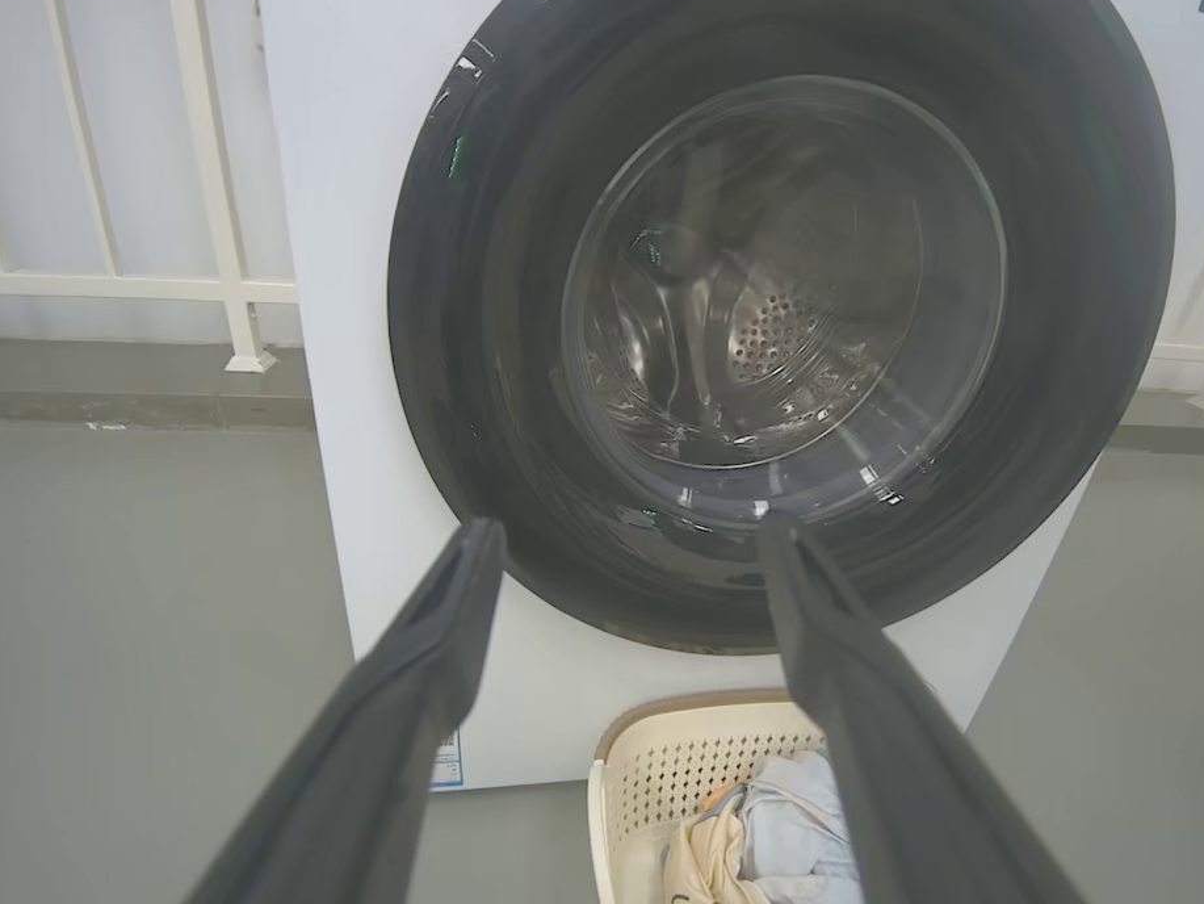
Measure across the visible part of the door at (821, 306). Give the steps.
Physical span: about 45.3 cm
Endpoints: (386, 306), (1162, 306)
Apparent span = 1162 - 386 = 776 px
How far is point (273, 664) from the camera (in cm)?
68.5
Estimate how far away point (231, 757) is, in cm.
58.8
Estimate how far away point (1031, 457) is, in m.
0.448
